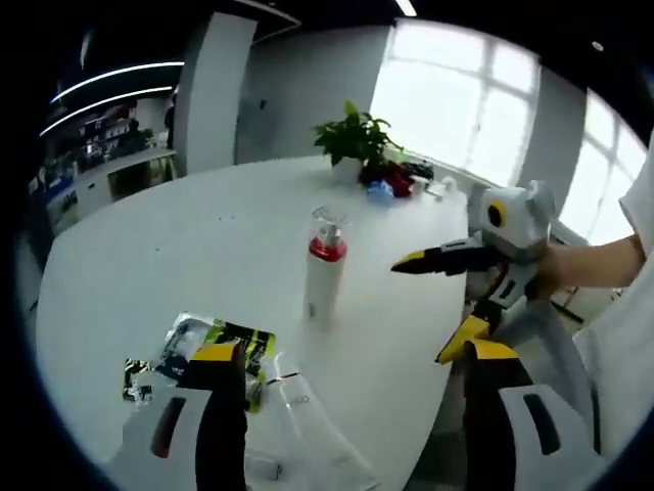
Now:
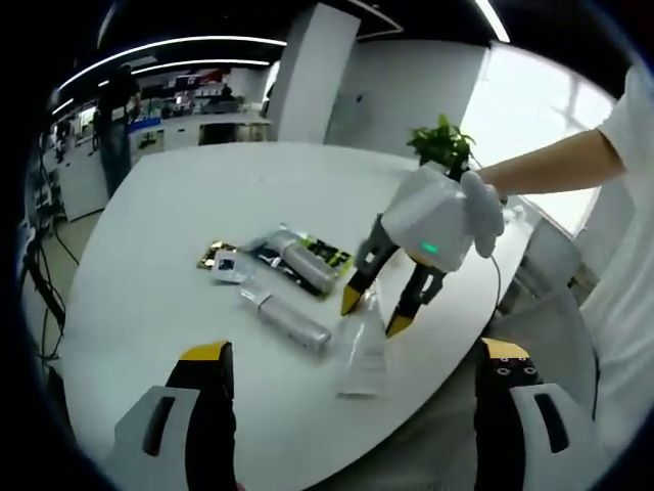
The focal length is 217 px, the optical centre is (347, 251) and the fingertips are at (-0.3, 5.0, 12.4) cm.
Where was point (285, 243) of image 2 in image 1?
[194, 341]
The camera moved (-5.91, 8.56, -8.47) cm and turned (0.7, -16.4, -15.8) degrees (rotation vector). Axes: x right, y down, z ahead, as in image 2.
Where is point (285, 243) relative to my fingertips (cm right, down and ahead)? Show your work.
Same point in image 1: (194, 341)
Lens distortion: too large to triangulate
Estimated depth ~ 31.0 cm
Right of the camera ~ -9.2 cm
Down from the camera ~ -1.2 cm
Offset = (right, down, depth) - fingertips = (-9.2, -1.2, 31.0) - (-0.3, 5.0, 12.4) = (-8.9, -6.2, 18.6) cm
If I closed now, would that point be between the fingertips? no
